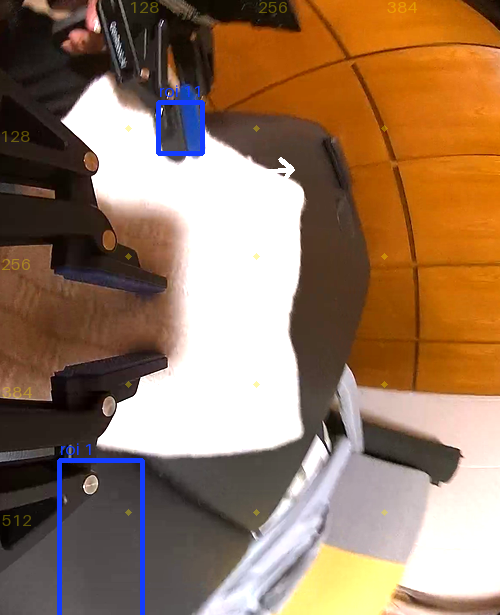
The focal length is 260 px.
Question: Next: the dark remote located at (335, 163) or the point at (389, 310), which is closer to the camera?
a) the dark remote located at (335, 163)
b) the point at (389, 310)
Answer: a

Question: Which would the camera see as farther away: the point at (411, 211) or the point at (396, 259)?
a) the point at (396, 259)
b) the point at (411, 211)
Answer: a

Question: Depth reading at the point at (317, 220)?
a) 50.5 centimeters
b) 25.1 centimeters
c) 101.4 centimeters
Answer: a

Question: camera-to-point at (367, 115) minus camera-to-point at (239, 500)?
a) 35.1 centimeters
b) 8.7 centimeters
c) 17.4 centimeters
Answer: a

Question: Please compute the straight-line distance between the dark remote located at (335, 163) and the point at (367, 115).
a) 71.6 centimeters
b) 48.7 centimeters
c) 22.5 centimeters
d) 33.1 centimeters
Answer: d

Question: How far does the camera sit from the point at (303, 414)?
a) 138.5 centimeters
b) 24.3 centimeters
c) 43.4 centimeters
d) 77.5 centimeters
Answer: c

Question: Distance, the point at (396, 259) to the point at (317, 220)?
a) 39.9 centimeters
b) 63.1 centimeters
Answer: b

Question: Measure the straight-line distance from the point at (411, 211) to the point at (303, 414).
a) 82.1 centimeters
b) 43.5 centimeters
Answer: a

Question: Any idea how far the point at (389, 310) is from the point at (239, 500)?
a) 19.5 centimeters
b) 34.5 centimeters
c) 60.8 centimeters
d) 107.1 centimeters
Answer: d

